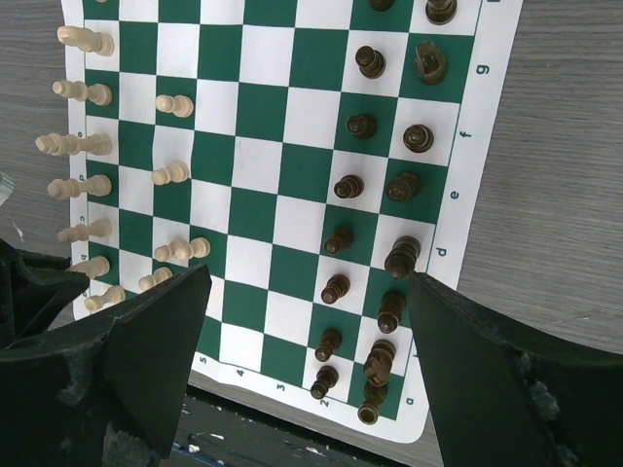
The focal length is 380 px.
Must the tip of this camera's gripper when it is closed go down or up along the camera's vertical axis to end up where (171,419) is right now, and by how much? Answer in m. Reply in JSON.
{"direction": "down", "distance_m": 0.038}

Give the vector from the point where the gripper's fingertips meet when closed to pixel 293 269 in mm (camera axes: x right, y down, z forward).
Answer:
(-11, 9, 132)

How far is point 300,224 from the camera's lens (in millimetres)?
272

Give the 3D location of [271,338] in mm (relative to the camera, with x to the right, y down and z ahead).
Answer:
(-33, 83, 299)

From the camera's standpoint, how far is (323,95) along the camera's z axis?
0.249m

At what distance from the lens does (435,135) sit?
0.231 m

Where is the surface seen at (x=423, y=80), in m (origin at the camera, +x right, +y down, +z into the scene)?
(0.063, -0.087, 0.216)

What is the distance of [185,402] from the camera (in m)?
0.347

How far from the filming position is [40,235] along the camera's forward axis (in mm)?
371

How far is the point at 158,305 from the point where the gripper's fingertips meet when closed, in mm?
60

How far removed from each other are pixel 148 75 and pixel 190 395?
274 millimetres

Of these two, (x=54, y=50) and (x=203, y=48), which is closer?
(x=203, y=48)

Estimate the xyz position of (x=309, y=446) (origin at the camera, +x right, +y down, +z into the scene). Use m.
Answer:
(-0.003, 0.174, 0.309)

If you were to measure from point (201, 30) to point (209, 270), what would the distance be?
7.03 inches

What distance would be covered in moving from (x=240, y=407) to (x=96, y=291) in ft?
0.567

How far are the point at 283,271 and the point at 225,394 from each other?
131 mm

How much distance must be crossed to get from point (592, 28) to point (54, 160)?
0.410 metres

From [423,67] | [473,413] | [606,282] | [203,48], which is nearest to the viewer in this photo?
[473,413]

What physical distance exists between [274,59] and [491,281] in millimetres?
202

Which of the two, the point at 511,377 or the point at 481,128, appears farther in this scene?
the point at 481,128

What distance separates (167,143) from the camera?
29.7 cm

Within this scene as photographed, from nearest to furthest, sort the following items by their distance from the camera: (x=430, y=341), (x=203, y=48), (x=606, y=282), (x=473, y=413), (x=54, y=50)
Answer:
(x=473, y=413) → (x=430, y=341) → (x=606, y=282) → (x=203, y=48) → (x=54, y=50)

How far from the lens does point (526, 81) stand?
0.690 ft

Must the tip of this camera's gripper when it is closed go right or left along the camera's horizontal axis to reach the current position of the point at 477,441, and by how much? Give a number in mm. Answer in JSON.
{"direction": "right", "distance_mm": 41}

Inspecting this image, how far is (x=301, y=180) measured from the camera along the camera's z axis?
0.871ft

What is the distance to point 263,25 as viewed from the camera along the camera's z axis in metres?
0.253
